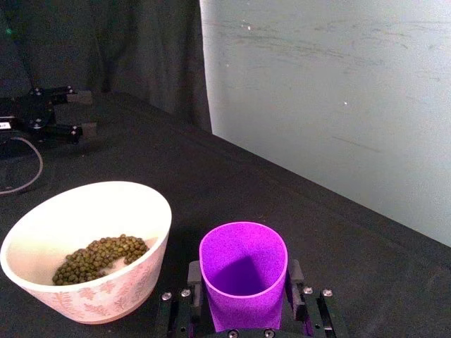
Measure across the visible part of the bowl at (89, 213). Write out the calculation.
True size ≈ 12.8 cm
Edges: (51, 307), (130, 182)
Apparent size = √((130 − 51)² + (307 − 182)²) = 148 px
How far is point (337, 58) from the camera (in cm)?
62.8
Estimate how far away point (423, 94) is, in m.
0.535
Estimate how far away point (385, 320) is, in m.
0.256
